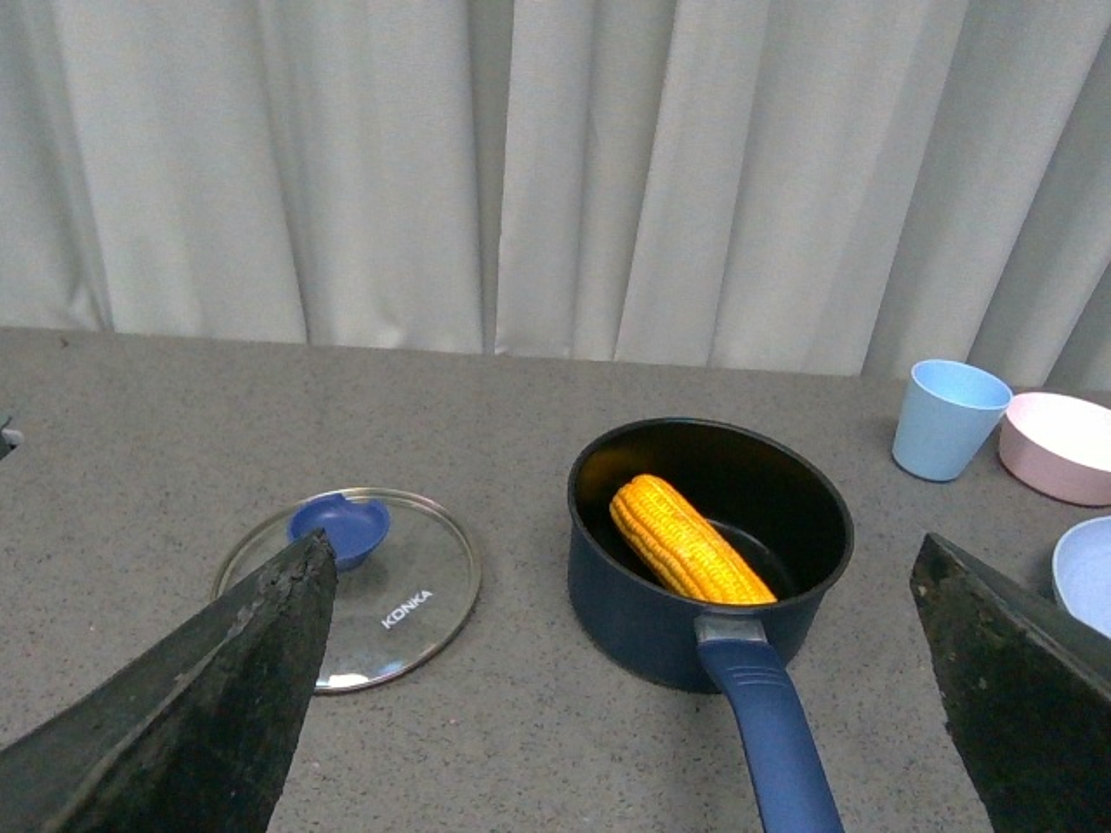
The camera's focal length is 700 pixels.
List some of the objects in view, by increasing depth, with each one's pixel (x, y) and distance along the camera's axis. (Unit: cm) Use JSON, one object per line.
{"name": "yellow corn cob", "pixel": [681, 547], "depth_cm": 41.8}
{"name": "silver pot lid", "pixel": [417, 589], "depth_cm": 45.4}
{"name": "dark blue pot", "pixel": [792, 524], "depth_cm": 47.0}
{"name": "white bowl", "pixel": [1082, 557], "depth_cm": 49.5}
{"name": "light blue cup", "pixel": [950, 408], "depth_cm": 55.0}
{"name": "white bowl", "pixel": [1058, 445], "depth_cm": 63.3}

